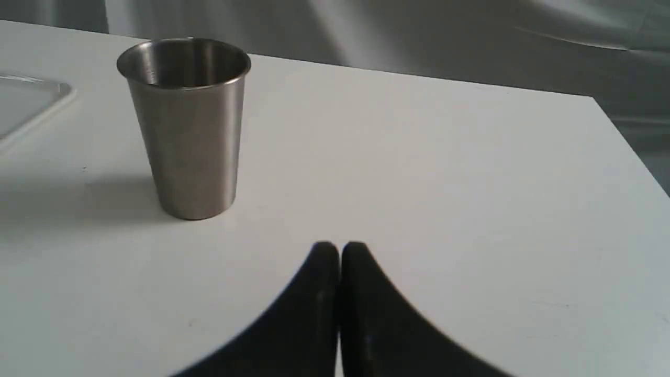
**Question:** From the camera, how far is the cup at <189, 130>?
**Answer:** The cup at <189, 130> sits about 320 mm away.

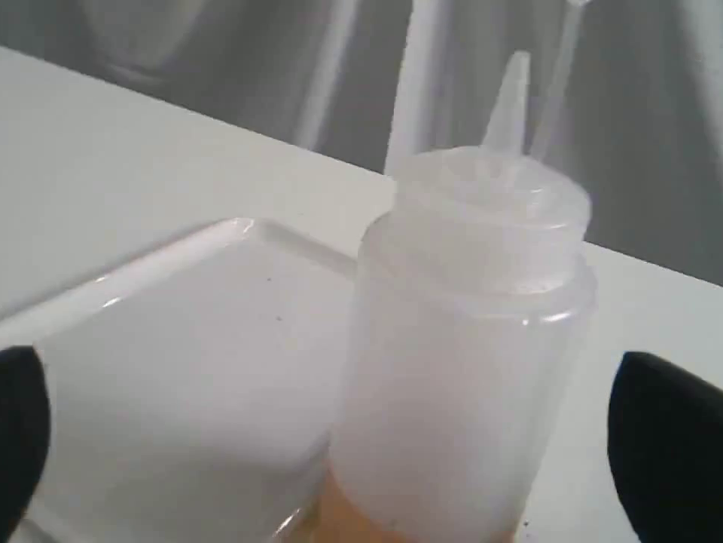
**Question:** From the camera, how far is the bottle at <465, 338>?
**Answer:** The bottle at <465, 338> sits about 184 mm away.

